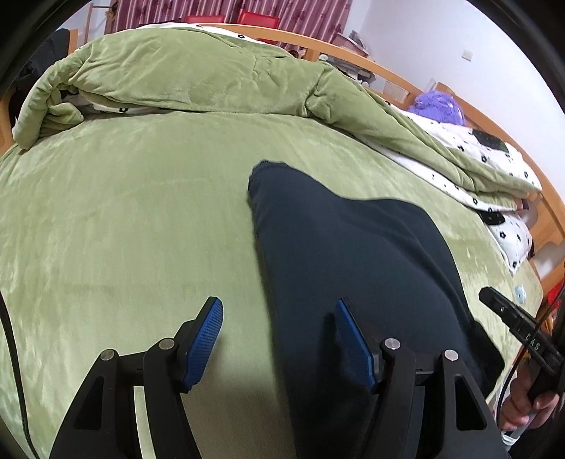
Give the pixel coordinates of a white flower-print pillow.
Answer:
(509, 233)

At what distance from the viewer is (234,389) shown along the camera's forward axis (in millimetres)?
144

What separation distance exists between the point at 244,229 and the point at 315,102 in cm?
45.7

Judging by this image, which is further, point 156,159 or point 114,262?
point 156,159

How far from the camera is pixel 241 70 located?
0.428 meters

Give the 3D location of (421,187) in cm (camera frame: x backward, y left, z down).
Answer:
(-45.0, -35.9, -14.7)

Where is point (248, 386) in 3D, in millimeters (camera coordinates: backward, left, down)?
(-149, 25, 113)

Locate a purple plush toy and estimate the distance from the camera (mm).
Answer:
(438, 106), 736 mm

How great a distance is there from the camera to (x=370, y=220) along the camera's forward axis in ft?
0.786

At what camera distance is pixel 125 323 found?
150 millimetres

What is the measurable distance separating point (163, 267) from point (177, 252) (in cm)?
2.2

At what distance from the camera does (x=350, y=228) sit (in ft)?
0.709

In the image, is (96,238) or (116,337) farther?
(96,238)

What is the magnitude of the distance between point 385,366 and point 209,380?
13.9cm

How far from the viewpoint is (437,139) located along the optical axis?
19.77 inches

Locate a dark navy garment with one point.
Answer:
(353, 254)

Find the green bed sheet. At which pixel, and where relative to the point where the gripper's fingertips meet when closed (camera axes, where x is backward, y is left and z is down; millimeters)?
(124, 230), offset (-73, 177, -53)

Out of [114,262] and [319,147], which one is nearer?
[114,262]

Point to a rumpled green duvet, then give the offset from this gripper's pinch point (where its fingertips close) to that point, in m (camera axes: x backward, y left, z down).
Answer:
(198, 78), offset (-0.252, 0.195, -0.440)

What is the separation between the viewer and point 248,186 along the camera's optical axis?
0.273 meters

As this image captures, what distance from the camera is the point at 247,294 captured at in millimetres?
198

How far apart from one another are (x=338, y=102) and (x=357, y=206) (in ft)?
1.246
